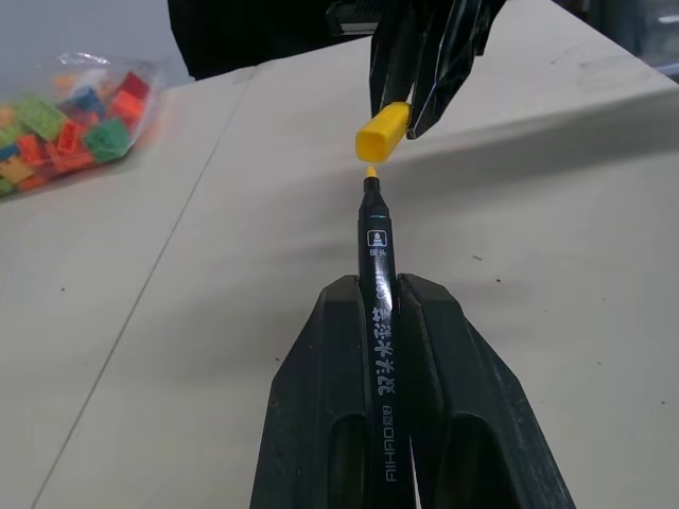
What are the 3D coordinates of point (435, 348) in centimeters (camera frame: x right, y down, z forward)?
(1.5, 1.5, 6.7)

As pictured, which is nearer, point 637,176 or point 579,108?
point 637,176

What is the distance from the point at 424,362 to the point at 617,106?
0.33 meters

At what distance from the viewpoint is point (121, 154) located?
43.5 centimetres

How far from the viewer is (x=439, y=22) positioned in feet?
0.48

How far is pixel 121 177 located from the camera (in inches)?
16.70

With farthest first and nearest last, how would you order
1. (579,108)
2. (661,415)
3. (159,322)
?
(579,108)
(159,322)
(661,415)

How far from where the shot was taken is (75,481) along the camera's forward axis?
0.615 ft

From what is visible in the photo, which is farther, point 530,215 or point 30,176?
point 30,176

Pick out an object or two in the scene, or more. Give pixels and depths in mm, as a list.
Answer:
- cap (382,130): 124 mm
- marker (376,308): 87 mm

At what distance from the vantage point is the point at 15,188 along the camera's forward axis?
44.7cm

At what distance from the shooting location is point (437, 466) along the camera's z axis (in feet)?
0.21

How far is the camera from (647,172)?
0.799 feet

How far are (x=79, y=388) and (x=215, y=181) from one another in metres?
0.20

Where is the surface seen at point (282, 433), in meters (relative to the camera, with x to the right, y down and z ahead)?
(-0.008, 0.025, 0.059)

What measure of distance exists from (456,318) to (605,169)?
0.785 ft

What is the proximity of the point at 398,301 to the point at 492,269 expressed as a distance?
5.64 inches

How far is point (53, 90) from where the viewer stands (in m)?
0.50
